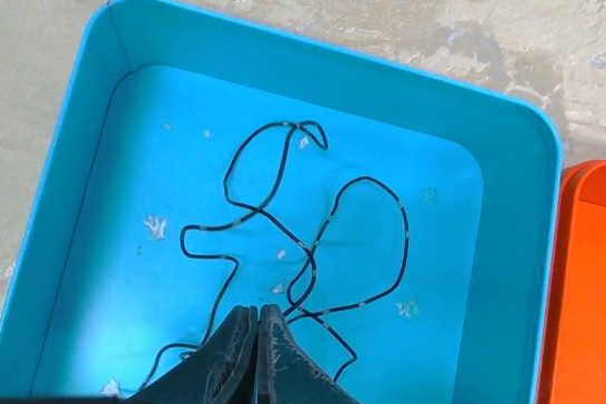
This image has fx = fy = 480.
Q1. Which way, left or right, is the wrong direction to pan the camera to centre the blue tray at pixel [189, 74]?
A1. Right

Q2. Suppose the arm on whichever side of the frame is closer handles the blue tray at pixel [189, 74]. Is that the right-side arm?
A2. No

